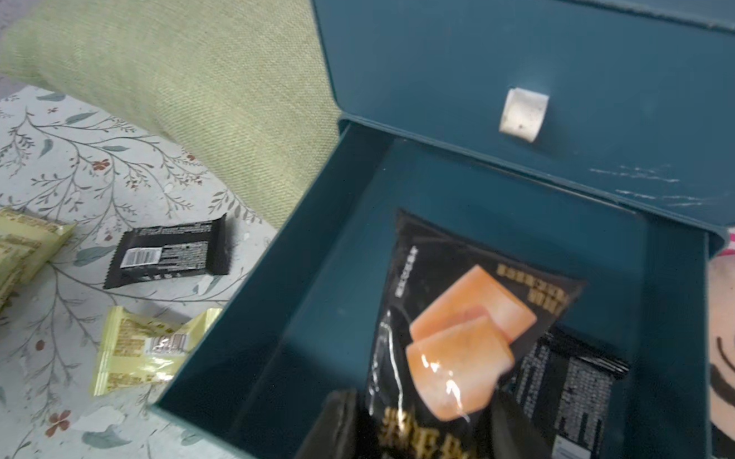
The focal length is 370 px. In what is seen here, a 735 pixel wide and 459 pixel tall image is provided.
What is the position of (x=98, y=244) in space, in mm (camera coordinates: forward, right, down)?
(370, -232, 10)

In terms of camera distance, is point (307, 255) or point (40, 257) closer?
point (307, 255)

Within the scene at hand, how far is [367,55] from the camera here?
15.8 cm

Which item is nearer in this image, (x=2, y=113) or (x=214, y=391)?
(x=214, y=391)

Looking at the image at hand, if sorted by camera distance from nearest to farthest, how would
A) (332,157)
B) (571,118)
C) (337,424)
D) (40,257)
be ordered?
(337,424) < (571,118) < (332,157) < (40,257)

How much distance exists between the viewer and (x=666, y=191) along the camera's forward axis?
5.27 inches

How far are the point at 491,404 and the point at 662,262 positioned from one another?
165mm

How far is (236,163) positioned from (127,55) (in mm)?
136

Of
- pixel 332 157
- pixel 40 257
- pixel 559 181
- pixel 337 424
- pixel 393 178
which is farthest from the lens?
pixel 40 257

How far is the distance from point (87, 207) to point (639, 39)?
0.453 metres

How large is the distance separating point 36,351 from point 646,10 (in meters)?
0.417

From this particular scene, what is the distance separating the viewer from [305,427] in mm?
196

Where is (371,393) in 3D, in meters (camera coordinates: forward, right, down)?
(0.085, 0.002, 0.033)

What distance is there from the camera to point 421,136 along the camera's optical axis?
178 mm

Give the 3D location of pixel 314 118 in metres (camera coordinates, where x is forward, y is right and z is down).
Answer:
(0.280, -0.037, -0.077)

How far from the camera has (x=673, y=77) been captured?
103 mm

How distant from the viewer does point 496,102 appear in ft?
0.468

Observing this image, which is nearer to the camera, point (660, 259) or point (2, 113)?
point (660, 259)

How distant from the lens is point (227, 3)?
31.0 centimetres

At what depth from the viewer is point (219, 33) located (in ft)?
0.980

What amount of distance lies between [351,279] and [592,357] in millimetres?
136

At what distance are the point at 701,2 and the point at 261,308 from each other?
0.203 meters

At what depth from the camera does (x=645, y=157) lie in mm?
128
